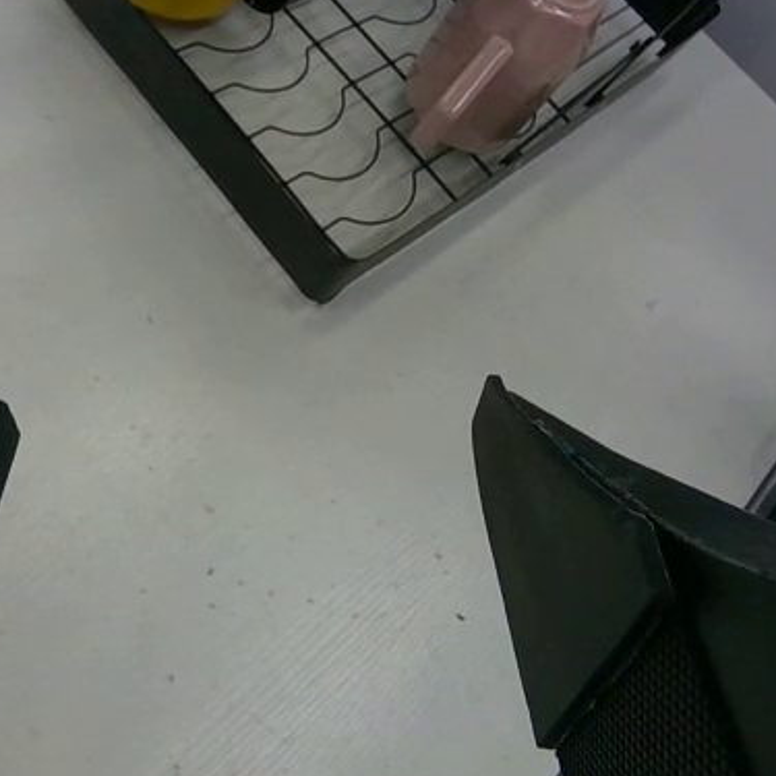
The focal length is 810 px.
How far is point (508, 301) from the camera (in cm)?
50.8
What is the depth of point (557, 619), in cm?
10.8
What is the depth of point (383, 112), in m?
0.523
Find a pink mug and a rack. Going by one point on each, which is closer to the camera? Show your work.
Pink mug: pixel (520, 30), depth ~ 43.3 cm
Rack: pixel (286, 102), depth ~ 50.5 cm
Compare the depths: 43.3 < 50.5
Closer: pink mug
